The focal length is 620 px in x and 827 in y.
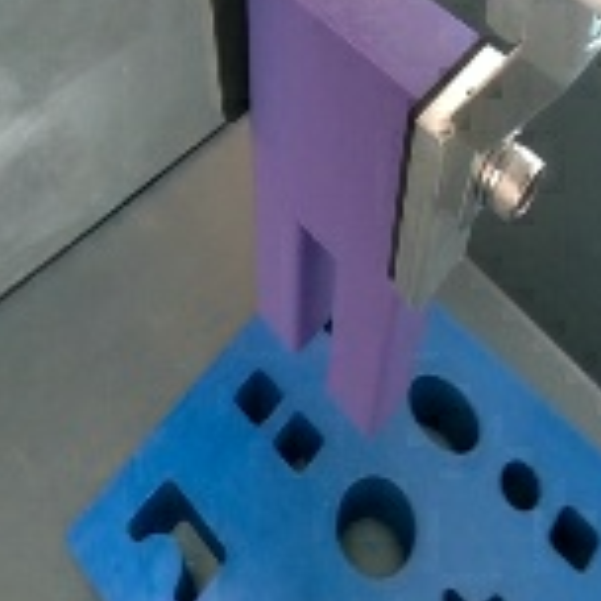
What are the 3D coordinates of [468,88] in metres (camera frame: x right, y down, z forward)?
(0.030, -0.028, 0.108)

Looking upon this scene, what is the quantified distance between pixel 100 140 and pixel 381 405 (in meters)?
0.376

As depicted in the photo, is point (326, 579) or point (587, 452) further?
point (587, 452)

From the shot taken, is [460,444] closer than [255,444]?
No

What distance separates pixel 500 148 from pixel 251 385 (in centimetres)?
28.9

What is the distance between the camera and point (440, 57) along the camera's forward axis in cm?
11.5

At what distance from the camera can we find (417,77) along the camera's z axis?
0.113 meters

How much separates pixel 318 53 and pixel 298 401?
10.02 inches

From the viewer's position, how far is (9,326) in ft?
1.490

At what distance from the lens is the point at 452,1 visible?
1.364 feet

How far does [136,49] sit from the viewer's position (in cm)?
50.1

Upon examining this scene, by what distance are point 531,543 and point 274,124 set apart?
0.831 ft

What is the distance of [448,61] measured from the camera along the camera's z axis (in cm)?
11.5

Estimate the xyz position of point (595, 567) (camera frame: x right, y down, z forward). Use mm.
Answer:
(153, 104, 320)

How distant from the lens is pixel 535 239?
16.61 inches

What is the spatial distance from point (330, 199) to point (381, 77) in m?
0.036

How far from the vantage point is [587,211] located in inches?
15.33

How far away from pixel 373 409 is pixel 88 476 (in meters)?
0.278

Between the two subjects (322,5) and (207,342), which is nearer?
(322,5)

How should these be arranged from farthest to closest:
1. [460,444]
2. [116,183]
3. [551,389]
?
[116,183]
[551,389]
[460,444]

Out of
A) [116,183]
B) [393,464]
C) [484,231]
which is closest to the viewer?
[393,464]

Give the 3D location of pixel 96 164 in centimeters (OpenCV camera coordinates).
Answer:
(-16.2, -8.2, 48.9)

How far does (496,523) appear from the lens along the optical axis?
1.087 ft
